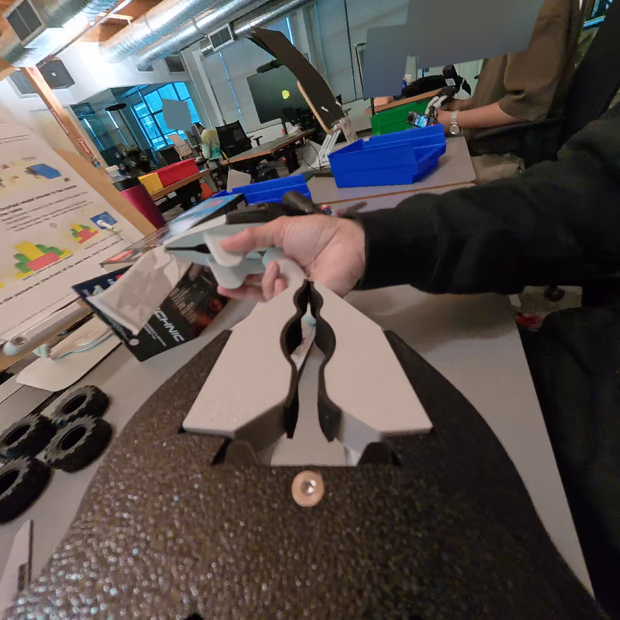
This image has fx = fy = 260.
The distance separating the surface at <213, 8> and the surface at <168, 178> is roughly 5526 millimetres.
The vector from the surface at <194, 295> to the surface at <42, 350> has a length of 264 millimetres.
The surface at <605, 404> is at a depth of 201 millimetres.
